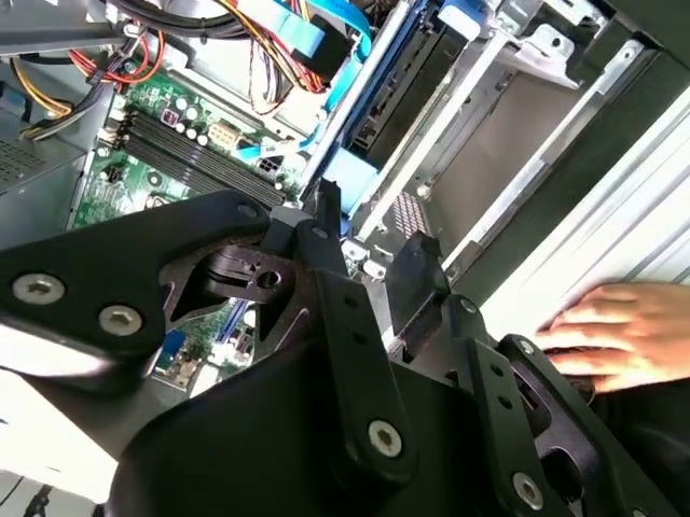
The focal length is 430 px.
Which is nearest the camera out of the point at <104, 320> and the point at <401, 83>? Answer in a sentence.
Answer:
The closer one is the point at <104, 320>.
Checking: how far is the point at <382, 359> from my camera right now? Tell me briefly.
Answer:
About 7.9 cm.
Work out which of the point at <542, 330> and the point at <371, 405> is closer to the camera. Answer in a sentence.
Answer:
The point at <371, 405> is nearer.
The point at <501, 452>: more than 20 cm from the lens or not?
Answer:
No.
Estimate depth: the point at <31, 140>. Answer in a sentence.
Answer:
I'd estimate 32.6 cm.
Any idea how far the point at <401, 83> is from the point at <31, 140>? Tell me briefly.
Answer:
~30.3 cm
